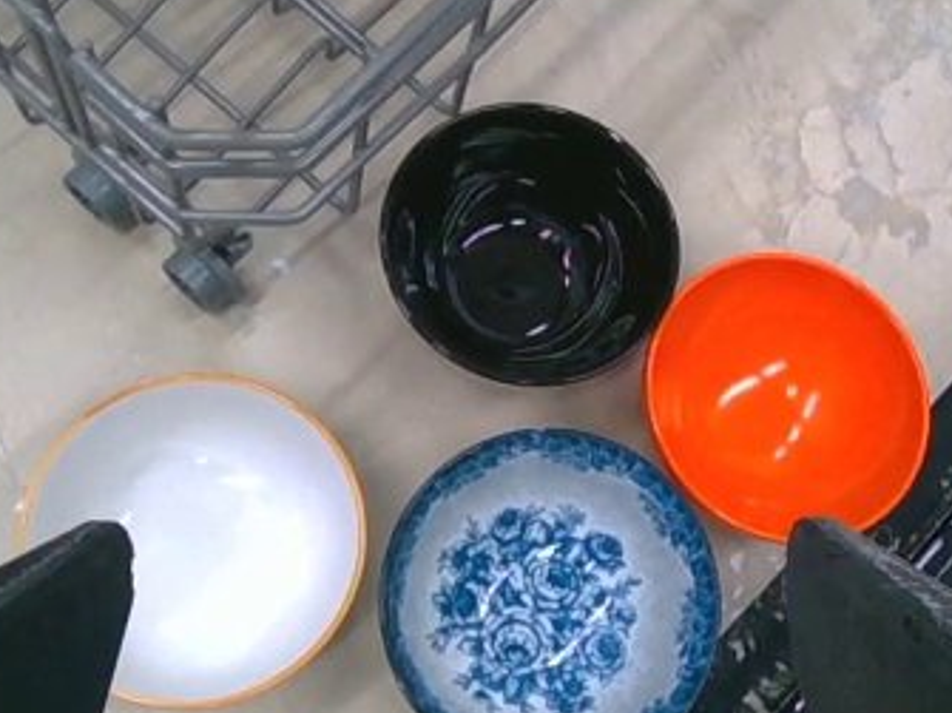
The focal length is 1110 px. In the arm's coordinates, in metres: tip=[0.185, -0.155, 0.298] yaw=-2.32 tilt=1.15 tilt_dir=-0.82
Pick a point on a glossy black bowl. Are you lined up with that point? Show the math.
Glossy black bowl: at (532, 234)
Going straight down, the gripper lands at: (371, 659)
Offset right in the image ~ 0.058 m
Offset up in the image ~ 0.167 m
Image right, in the arm's axes = (cos(yaw), sin(yaw)) = (cos(-2.32), sin(-2.32)) = (-0.681, -0.732)
Image up, in the arm's axes = (-sin(yaw), cos(yaw)) = (0.732, -0.681)
Move = offset right * image right + offset up * image up = 0.058 * (-0.681, -0.732) + 0.167 * (0.732, -0.681) = (0.083, -0.156) m
Target = tip + move = (0.185, -0.155) + (0.083, -0.156) = (0.268, -0.311) m
Distance to move = sqrt(0.083**2 + (-0.156)**2) = 0.177 m
Lined up (within 0.02 m)? 0.177 >= 0.02, so no
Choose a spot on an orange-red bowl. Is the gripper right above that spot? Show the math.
Orange-red bowl: at (791, 399)
Going straight down, the gripper lands at: (371, 659)
Offset right in the image ~ 0.163 m
Offset up in the image ~ 0.101 m
Image right, in the arm's axes = (cos(yaw), sin(yaw)) = (cos(-2.32), sin(-2.32)) = (-0.681, -0.732)
Image up, in the arm's axes = (-sin(yaw), cos(yaw)) = (0.732, -0.681)
Move = offset right * image right + offset up * image up = 0.163 * (-0.681, -0.732) + 0.101 * (0.732, -0.681) = (-0.037, -0.188) m
Target = tip + move = (0.185, -0.155) + (-0.037, -0.188) = (0.148, -0.343) m
Distance to move = sqrt((-0.037)**2 + (-0.188)**2) = 0.192 m
Lined up (within 0.02 m)? 0.192 >= 0.02, so no
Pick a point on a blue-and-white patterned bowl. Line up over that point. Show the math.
Blue-and-white patterned bowl: at (549, 575)
Going straight down, the gripper lands at: (371, 659)
Offset right in the image ~ 0.067 m
Offset up in the image ~ 0.031 m
Image right, in the arm's axes = (cos(yaw), sin(yaw)) = (cos(-2.32), sin(-2.32)) = (-0.681, -0.732)
Image up, in the arm's axes = (-sin(yaw), cos(yaw)) = (0.732, -0.681)
Move = offset right * image right + offset up * image up = 0.067 * (-0.681, -0.732) + 0.031 * (0.732, -0.681) = (-0.023, -0.070) m
Target = tip + move = (0.185, -0.155) + (-0.023, -0.070) = (0.162, -0.225) m
Distance to move = sqrt((-0.023)**2 + (-0.070)**2) = 0.074 m
Lined up already (within 0.02 m)? 0.074 >= 0.02, so no
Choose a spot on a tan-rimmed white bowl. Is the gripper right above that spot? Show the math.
Tan-rimmed white bowl: at (234, 492)
Going straight down, the gripper lands at: (371, 659)
Offset right in the image ~ -0.054 m
Offset up in the image ~ 0.058 m
Image right, in the arm's axes = (cos(yaw), sin(yaw)) = (cos(-2.32), sin(-2.32)) = (-0.681, -0.732)
Image up, in the arm's axes = (-sin(yaw), cos(yaw)) = (0.732, -0.681)
Move = offset right * image right + offset up * image up = -0.054 * (-0.681, -0.732) + 0.058 * (0.732, -0.681) = (0.079, 0.000) m
Target = tip + move = (0.185, -0.155) + (0.079, 0.000) = (0.264, -0.155) m
Distance to move = sqrt(0.079**2 + 0.000**2) = 0.079 m
Lined up (within 0.02 m)? 0.079 >= 0.02, so no
